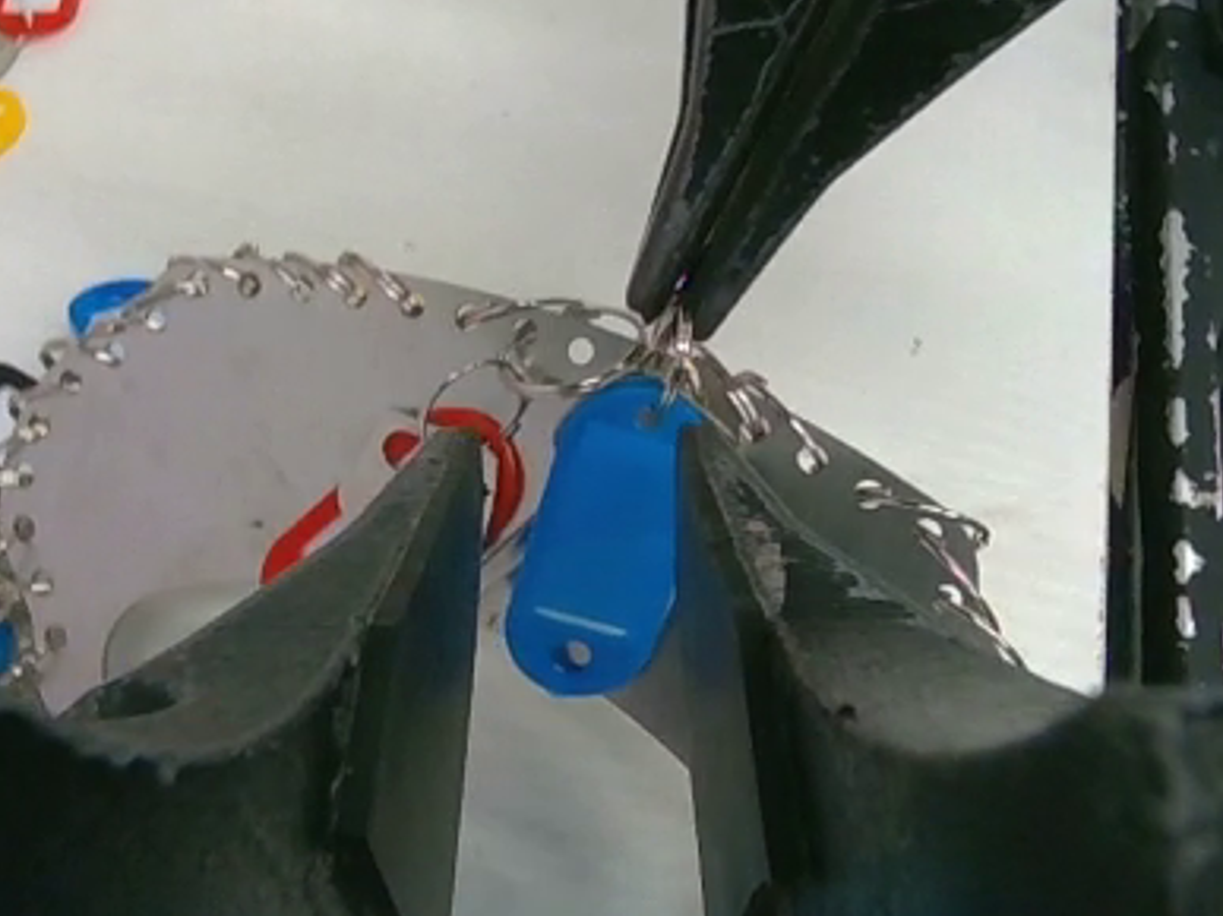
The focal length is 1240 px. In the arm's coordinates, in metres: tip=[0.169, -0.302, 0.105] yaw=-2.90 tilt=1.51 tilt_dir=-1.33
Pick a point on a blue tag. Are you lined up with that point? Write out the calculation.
Blue tag: at (592, 592)
Where the gripper would land, going straight down: (571, 529)
Gap right in the image ≈ 0.003 m
Gap up in the image ≈ -0.008 m
Image right, in the arm's axes = (cos(yaw), sin(yaw)) = (cos(-2.90), sin(-2.90)) = (-0.971, -0.239)
Image up, in the arm's axes = (-sin(yaw), cos(yaw)) = (0.239, -0.971)
Move = gap right × image right + gap up × image up = 0.003 × (-0.971, -0.239) + (-0.008) × (0.239, -0.971) = (-0.005, 0.007) m
Target = tip + move = (0.169, -0.302) + (-0.005, 0.007) = (0.164, -0.295) m
Length of the move = √((-0.005)² + 0.007²) = 0.009 m
Lined up (within 0.02 m)? 0.009 < 0.02, so yes
